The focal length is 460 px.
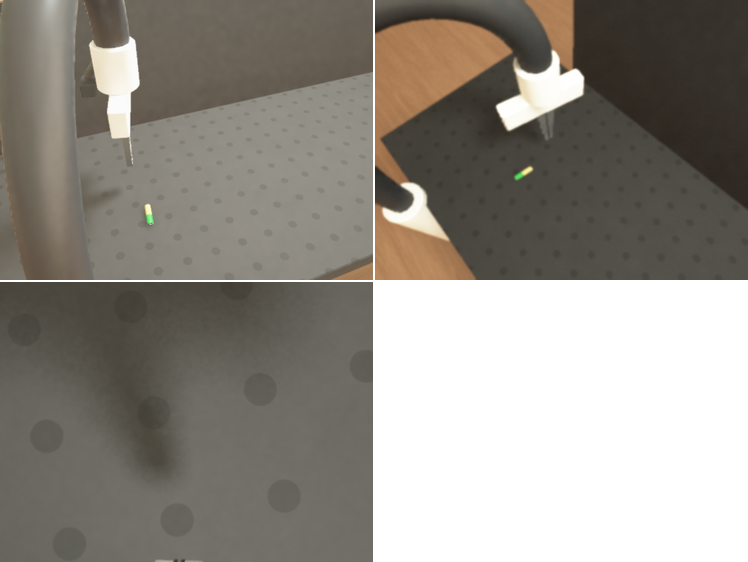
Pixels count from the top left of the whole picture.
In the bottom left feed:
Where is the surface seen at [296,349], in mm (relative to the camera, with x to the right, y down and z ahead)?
(51, -34, 215)

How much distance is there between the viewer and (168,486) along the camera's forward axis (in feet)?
0.708

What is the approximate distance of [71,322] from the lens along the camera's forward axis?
0.220 metres

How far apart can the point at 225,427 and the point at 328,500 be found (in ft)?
0.193

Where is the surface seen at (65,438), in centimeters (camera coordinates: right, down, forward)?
(-5.6, 0.7, 21.8)

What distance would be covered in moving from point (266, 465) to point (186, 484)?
0.125 ft

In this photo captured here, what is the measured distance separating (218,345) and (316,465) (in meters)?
0.072

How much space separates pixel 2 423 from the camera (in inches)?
8.66

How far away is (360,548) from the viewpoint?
21.1 cm

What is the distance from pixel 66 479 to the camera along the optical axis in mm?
218

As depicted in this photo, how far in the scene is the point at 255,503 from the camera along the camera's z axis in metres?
0.214

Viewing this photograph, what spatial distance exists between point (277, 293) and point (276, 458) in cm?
7.7

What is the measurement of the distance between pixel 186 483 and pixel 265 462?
0.038 m

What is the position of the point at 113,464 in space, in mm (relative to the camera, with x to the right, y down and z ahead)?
(-34, 20, 217)

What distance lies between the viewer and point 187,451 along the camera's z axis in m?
0.216

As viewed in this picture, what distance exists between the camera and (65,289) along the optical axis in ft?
0.723

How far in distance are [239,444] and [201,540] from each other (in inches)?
1.86

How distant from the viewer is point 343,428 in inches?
8.38
